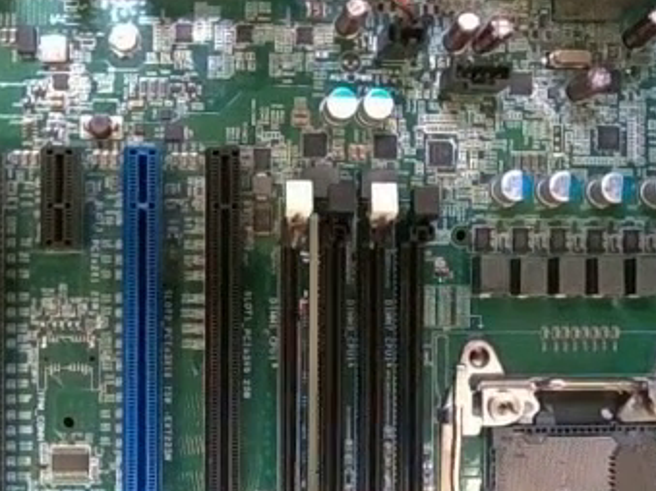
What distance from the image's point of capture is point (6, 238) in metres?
0.190

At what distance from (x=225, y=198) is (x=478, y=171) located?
0.068 meters

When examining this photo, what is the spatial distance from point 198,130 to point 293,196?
0.035 meters

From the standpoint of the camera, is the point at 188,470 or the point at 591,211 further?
the point at 591,211

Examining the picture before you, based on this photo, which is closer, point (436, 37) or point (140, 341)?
point (140, 341)

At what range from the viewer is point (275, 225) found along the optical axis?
20.0 centimetres

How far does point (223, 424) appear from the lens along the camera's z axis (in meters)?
0.189

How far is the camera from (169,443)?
192 millimetres

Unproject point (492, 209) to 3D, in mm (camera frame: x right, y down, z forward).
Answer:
(43, -9, 210)

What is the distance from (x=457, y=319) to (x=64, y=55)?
0.124 m

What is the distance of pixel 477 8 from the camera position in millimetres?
213

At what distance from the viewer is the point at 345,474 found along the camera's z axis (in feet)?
0.643

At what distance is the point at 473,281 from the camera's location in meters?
0.207

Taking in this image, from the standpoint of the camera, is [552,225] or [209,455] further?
[552,225]

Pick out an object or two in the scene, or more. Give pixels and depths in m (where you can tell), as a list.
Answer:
- white latches [384,198]: 0.187 m
- motherboard [16,87]: 0.193 m
- ram [314,379]

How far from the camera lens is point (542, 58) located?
8.48 inches

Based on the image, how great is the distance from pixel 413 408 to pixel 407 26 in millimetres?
96

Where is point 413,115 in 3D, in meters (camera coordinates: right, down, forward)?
(0.022, -0.034, 0.209)
